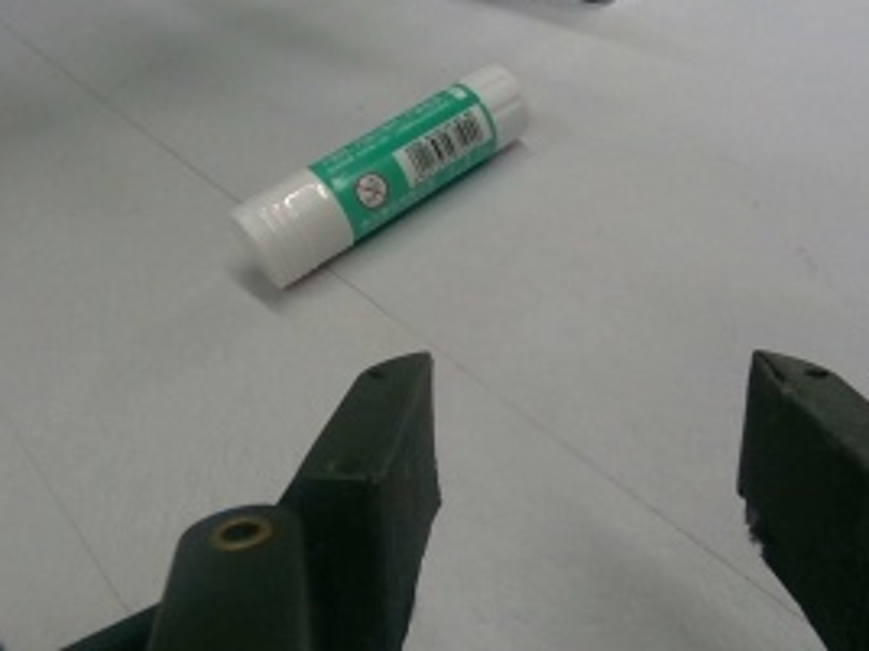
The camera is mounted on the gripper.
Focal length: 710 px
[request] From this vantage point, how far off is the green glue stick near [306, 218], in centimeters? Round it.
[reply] 19
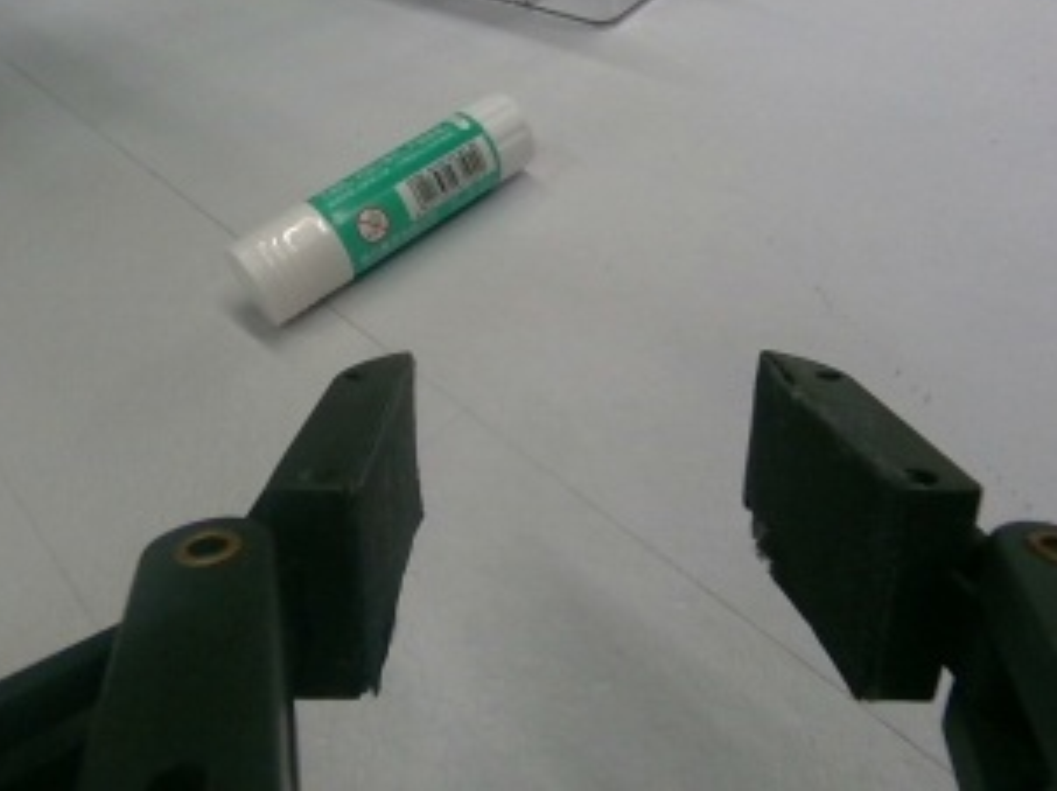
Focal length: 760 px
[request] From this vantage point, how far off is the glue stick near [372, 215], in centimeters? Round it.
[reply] 21
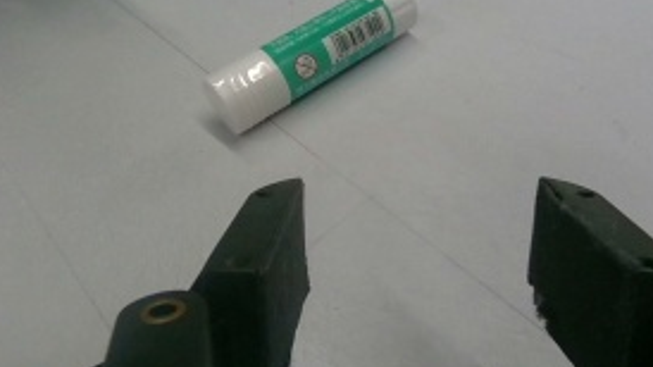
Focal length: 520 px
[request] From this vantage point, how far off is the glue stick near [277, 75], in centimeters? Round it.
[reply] 20
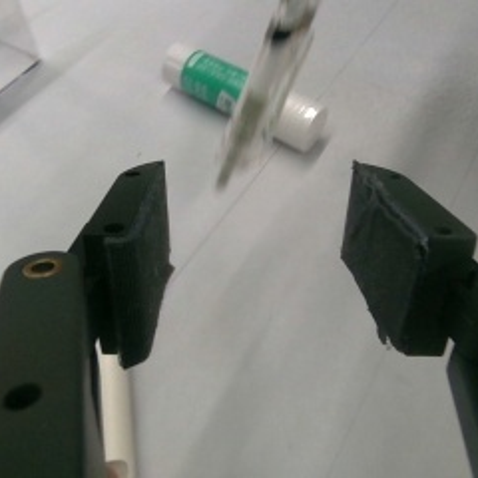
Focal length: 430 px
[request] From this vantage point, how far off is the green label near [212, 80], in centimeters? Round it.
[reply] 23
